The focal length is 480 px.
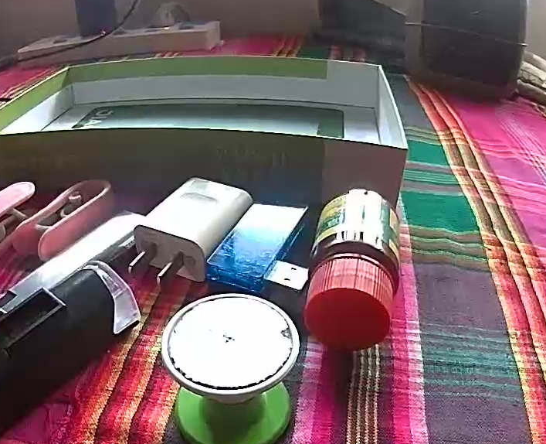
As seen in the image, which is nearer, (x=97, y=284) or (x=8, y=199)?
(x=97, y=284)

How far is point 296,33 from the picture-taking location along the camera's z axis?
2.010 feet

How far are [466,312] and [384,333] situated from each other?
0.157 feet

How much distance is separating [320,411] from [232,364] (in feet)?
0.132

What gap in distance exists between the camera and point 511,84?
0.414 m

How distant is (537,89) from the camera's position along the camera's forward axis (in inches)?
18.46

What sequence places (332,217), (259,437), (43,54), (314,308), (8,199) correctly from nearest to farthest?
(259,437) < (314,308) < (332,217) < (8,199) < (43,54)

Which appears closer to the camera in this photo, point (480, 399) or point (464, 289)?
point (480, 399)

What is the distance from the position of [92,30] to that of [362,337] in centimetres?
55.4

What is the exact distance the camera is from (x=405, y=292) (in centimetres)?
17.7

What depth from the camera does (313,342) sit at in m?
0.153

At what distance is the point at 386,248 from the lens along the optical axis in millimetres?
153

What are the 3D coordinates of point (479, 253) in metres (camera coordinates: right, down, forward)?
(0.094, 0.010, 0.202)

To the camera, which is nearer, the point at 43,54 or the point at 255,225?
the point at 255,225

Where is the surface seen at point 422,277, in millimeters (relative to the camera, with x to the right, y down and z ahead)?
(60, 20, 185)

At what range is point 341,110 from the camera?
33.5 cm

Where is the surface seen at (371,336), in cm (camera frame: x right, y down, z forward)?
(3.1, 3.5, 14.3)

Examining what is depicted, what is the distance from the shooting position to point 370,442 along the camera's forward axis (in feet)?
0.397

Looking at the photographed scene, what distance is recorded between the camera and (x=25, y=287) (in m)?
0.159

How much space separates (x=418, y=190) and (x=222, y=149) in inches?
4.14

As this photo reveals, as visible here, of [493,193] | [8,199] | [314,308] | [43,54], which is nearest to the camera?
[314,308]

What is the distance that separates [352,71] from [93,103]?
0.200 meters

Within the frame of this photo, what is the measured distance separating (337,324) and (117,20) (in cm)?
56.4
